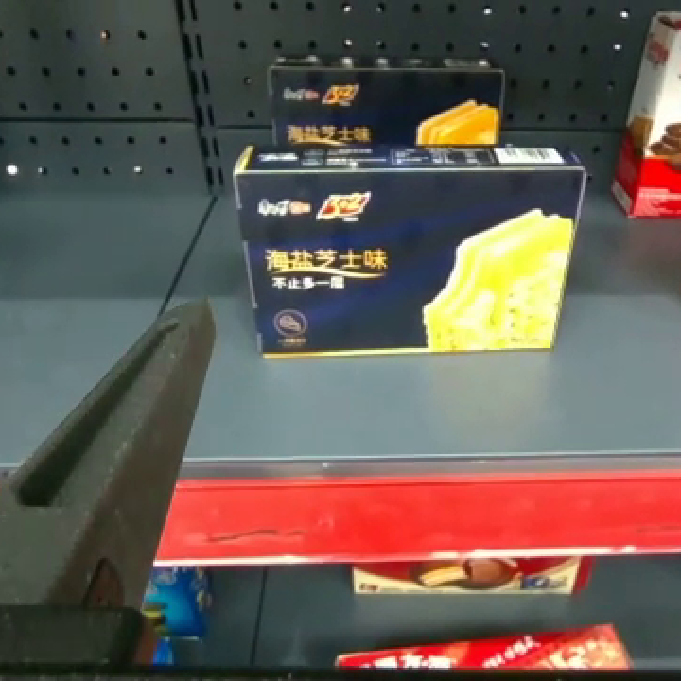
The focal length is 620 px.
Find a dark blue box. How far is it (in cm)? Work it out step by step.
Location: (407, 237)
Endpoints: (244, 251), (568, 251)
Span in the image = 568 - 244 = 324 px
Physical span ≈ 15.4 cm
Distance from the camera = focal length * physical span / span in the image = 620 * 15.4 / 324 = 29.5 cm
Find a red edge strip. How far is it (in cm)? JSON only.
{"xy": [647, 511], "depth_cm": 27.9}
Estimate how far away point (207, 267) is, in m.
0.395
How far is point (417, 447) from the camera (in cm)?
27.7
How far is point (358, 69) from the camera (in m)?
0.404
